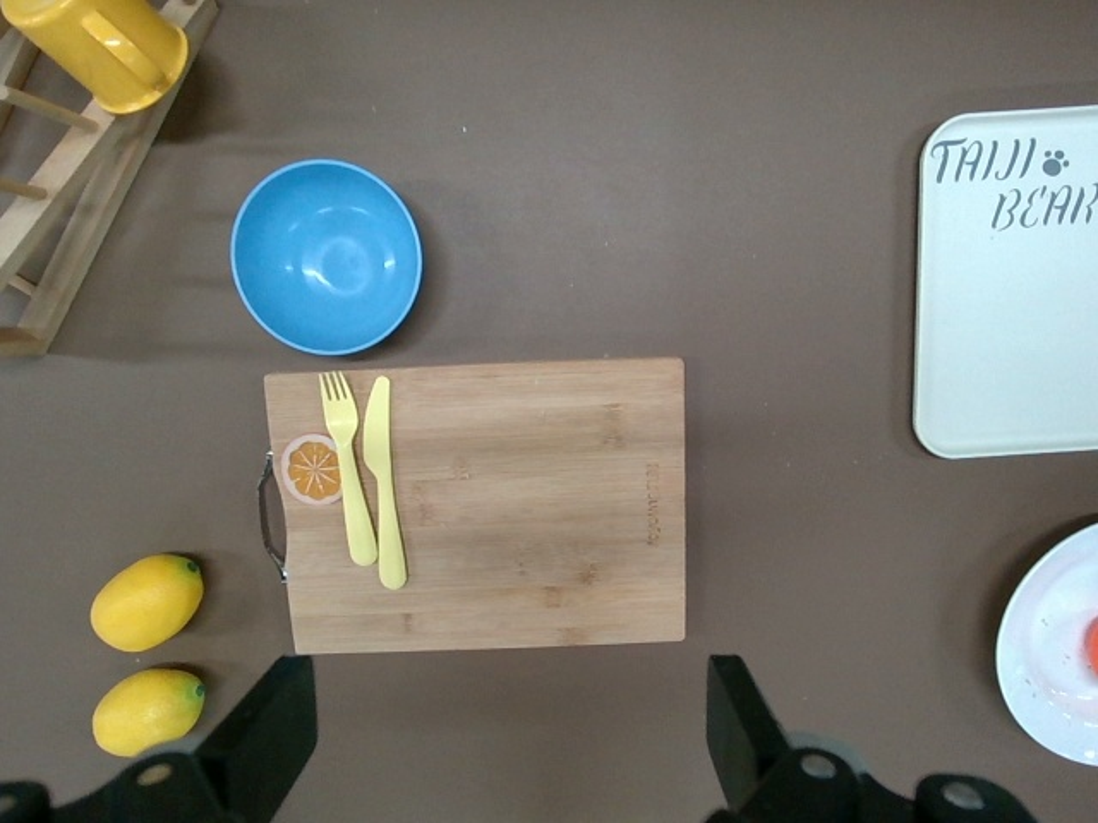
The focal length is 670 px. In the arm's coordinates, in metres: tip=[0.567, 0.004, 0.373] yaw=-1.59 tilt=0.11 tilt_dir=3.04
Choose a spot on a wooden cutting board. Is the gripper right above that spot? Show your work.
Wooden cutting board: pixel (539, 472)
Where the gripper would land: (545, 407)
Gap right in the picture: about -0.005 m
Gap up in the picture: about -0.052 m
Picture right, in the arm's axes = (cos(yaw), sin(yaw)) = (cos(-1.59), sin(-1.59)) = (-0.019, -1.000)
Picture up, in the arm's axes = (-sin(yaw), cos(yaw)) = (1.000, -0.019)
Move = gap right * picture right + gap up * picture up = -0.005 * (-0.019, -1.000) + (-0.052) * (1.000, -0.019) = (-0.052, 0.006) m
New position = tip + move = (0.567, 0.004) + (-0.052, 0.006) = (0.515, 0.010) m
Distance to move = sqrt((-0.052)^2 + 0.006^2) = 0.052 m
Lined up (within 0.02 m)? 0.052 >= 0.02, so no
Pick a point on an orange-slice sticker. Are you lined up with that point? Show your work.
Orange-slice sticker: pixel (311, 467)
Where the gripper would land: (545, 407)
Gap right in the picture: about -0.188 m
Gap up in the picture: about -0.045 m
Picture right, in the arm's axes = (cos(yaw), sin(yaw)) = (cos(-1.59), sin(-1.59)) = (-0.019, -1.000)
Picture up, in the arm's axes = (-sin(yaw), cos(yaw)) = (1.000, -0.019)
Move = gap right * picture right + gap up * picture up = -0.188 * (-0.019, -1.000) + (-0.045) * (1.000, -0.019) = (-0.041, 0.189) m
New position = tip + move = (0.567, 0.004) + (-0.041, 0.189) = (0.526, 0.193) m
Distance to move = sqrt((-0.041)^2 + 0.189^2) = 0.193 m
Lined up (within 0.02 m)? 0.193 >= 0.02, so no
